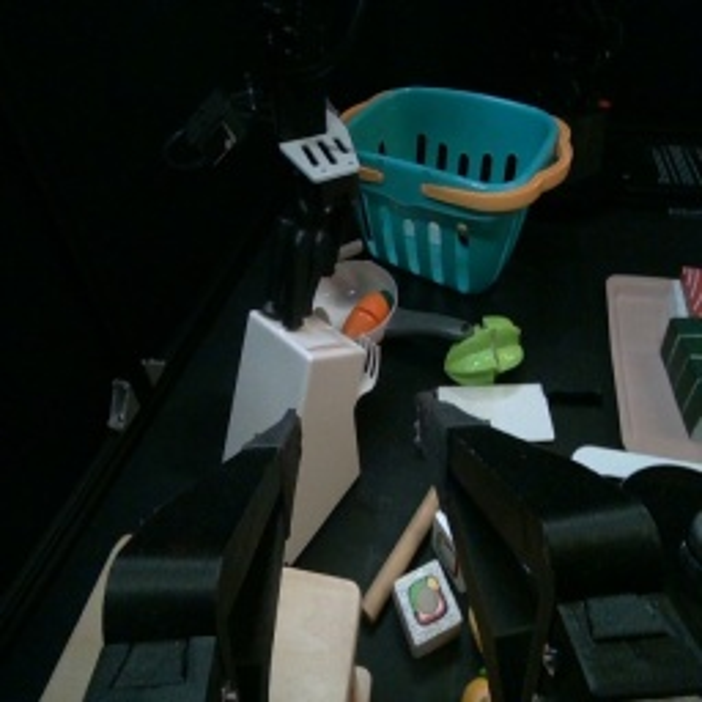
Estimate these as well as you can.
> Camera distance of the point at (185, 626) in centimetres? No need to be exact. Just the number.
7
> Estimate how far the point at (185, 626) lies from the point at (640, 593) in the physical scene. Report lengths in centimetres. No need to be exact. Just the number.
8
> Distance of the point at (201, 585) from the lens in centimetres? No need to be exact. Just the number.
7
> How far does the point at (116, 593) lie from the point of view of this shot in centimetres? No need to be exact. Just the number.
7
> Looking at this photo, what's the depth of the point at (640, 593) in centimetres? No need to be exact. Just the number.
7
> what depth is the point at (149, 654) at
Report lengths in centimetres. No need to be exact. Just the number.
7
